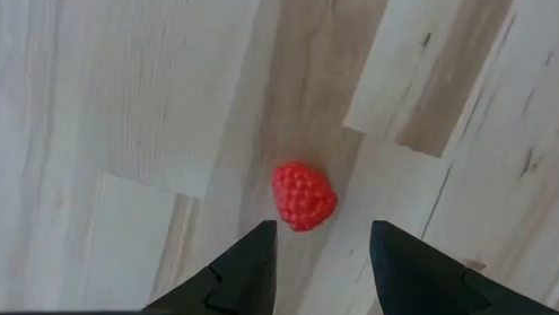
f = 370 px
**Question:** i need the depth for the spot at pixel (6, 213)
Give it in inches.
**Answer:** 6.1 in.

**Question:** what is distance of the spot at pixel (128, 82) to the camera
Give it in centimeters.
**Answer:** 14.0 cm.

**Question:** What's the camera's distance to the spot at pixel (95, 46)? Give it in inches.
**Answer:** 5.4 in.

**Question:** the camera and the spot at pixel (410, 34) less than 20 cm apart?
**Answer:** Yes.

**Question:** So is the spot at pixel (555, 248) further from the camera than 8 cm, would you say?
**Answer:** Yes.

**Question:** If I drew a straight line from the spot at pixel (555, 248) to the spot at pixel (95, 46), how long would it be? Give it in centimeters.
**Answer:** 21.2 cm.

